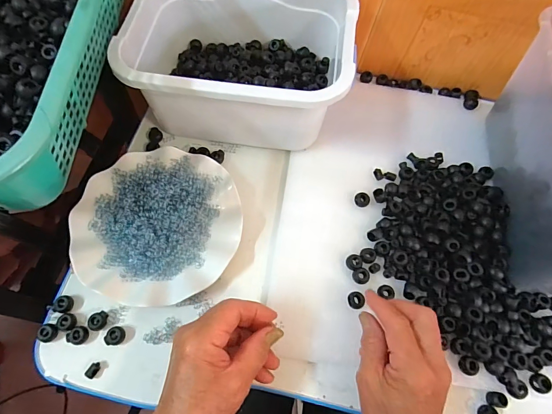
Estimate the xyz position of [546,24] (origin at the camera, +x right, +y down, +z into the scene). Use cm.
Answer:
(28.1, -19.0, 37.3)

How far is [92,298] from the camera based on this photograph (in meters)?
0.366

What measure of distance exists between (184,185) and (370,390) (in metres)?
0.273

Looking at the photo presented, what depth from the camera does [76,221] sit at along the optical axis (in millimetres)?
373

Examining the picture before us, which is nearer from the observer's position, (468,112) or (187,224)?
(187,224)

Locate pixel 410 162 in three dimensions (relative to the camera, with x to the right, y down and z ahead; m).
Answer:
(0.169, -0.057, 0.445)

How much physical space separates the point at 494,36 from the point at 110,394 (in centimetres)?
60.0

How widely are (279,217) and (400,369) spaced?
0.203 metres

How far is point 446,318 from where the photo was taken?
0.367 metres

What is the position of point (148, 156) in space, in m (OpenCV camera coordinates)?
(-0.156, -0.062, 0.419)

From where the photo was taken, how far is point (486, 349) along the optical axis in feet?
1.138

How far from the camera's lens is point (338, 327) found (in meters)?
0.367

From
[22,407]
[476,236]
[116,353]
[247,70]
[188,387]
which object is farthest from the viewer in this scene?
[22,407]

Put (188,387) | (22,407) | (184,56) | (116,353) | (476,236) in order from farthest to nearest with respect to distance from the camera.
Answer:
1. (22,407)
2. (184,56)
3. (476,236)
4. (116,353)
5. (188,387)

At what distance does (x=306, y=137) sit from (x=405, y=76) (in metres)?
0.206

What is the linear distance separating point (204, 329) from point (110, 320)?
14.3cm

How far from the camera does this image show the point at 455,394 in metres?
0.356

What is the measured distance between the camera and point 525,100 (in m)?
0.392

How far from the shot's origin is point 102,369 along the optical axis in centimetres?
33.6

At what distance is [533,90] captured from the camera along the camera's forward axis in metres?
0.376

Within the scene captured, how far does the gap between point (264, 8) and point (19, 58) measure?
0.938 ft

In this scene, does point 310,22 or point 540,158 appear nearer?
point 540,158
